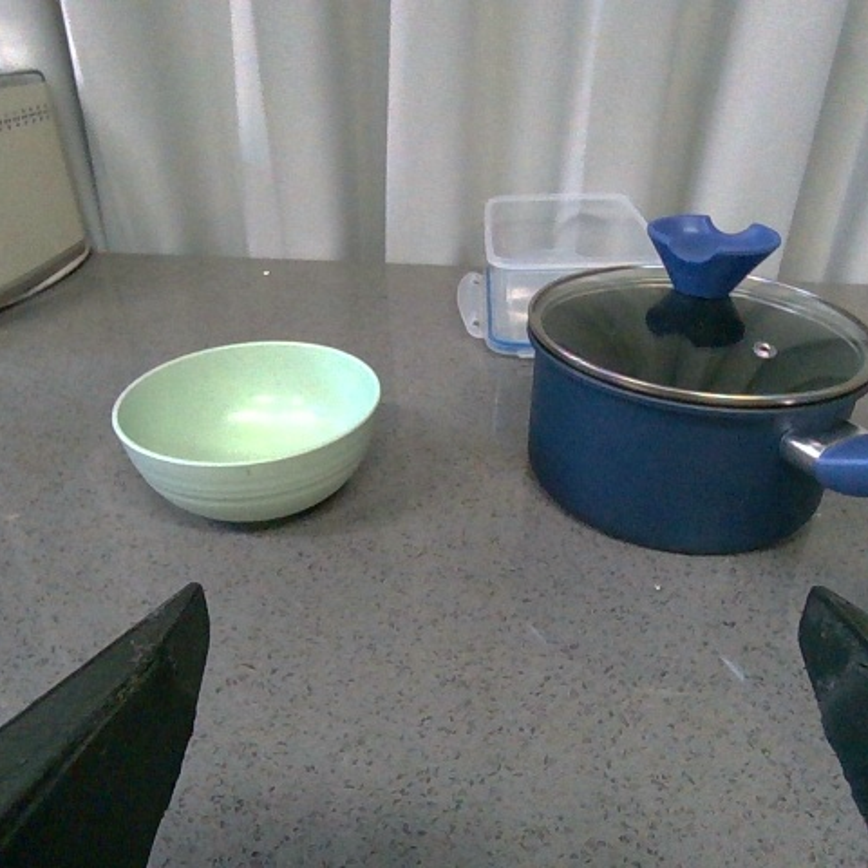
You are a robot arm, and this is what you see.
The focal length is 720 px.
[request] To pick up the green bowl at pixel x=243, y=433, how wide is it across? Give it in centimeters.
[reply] 12.0 centimeters
